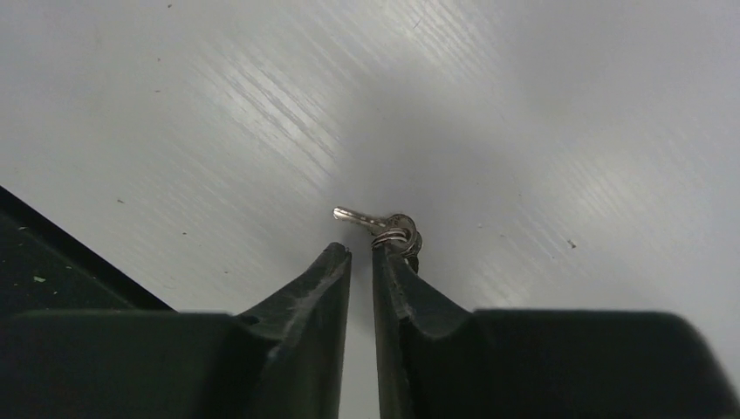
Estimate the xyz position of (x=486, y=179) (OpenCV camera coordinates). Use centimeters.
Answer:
(4.6, -1.1, 14.5)

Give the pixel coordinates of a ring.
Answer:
(384, 229)

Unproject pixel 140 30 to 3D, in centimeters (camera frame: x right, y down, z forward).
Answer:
(-8.2, -6.4, 13.5)

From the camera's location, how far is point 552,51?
0.424 ft

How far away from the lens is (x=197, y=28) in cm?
13.4

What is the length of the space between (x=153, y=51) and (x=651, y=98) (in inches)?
7.11

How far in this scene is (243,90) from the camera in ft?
0.459

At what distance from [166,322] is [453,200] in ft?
0.419

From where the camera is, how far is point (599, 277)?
0.514 ft

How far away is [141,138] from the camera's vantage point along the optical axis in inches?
5.84

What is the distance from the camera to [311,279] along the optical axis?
105mm

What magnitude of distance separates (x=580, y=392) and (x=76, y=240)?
201 millimetres

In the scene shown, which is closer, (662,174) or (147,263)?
(662,174)

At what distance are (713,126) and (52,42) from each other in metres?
0.244

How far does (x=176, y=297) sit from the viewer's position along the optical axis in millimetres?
172

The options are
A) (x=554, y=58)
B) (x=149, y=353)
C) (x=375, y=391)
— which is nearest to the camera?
(x=149, y=353)

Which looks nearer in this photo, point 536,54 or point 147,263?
point 536,54

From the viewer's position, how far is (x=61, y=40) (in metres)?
0.138
